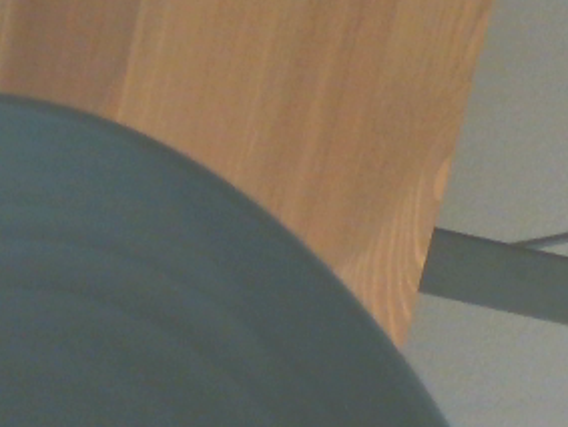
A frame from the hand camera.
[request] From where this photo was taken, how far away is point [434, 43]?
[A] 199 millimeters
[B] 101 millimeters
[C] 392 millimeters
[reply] C
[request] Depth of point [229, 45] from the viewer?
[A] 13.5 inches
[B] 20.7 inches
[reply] A
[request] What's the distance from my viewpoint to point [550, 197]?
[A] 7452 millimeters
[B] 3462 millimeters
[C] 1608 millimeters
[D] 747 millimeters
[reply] D
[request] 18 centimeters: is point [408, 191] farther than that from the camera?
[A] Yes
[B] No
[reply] A
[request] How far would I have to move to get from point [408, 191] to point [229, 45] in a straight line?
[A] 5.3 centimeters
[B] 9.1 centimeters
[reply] B
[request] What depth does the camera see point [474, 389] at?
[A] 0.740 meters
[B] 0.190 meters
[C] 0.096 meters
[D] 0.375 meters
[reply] A
